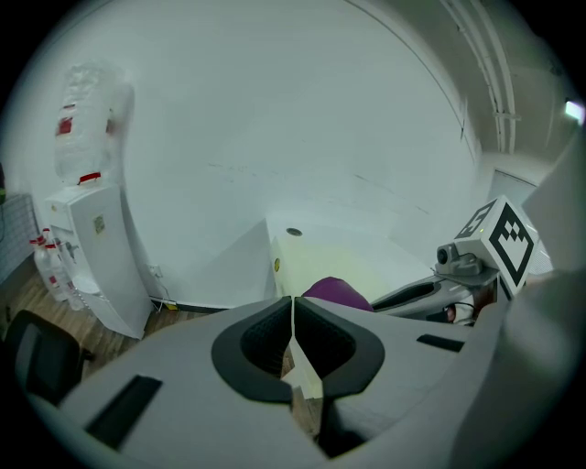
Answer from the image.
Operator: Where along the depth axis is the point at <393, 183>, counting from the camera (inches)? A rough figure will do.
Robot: 29 inches
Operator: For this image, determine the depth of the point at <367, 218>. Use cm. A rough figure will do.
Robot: 79 centimetres
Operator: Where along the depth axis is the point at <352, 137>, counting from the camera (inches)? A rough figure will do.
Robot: 22 inches
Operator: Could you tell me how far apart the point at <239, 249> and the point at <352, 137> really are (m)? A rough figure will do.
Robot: 0.79 metres
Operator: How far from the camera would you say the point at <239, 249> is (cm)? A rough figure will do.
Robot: 68 centimetres
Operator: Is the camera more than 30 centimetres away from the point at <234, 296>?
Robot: yes
